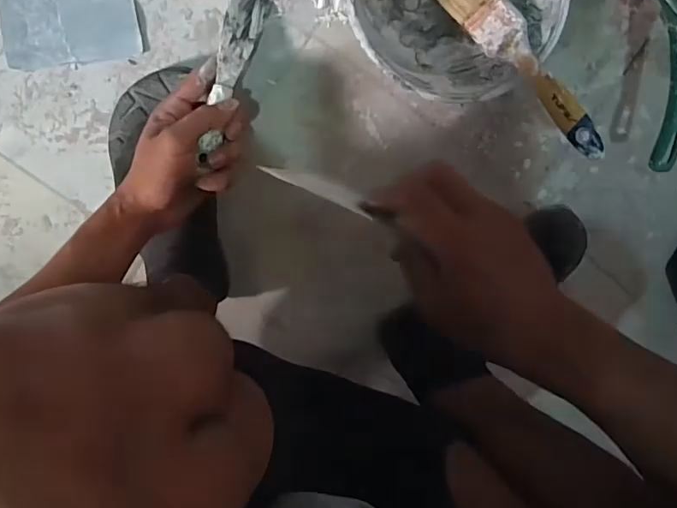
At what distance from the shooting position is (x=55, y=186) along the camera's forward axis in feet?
1.699

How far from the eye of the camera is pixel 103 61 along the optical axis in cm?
43.9

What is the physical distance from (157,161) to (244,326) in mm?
296

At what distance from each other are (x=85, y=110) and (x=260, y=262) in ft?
0.860

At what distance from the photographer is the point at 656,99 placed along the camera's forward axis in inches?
20.14

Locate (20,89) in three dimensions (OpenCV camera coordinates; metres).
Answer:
(-0.323, -0.157, 0.446)

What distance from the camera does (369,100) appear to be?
491 mm

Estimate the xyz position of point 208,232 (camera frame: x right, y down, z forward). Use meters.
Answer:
(-0.127, -0.020, 0.506)

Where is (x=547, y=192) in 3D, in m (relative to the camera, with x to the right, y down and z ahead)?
(0.240, -0.058, 0.567)

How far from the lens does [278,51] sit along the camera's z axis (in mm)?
452

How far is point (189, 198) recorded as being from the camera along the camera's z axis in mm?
423

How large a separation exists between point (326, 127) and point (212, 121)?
0.446 ft

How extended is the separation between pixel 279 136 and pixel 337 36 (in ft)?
0.379

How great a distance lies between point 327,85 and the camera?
47.9 centimetres

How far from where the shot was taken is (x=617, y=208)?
594 millimetres

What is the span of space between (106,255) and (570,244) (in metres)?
0.487

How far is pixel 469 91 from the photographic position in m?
0.428
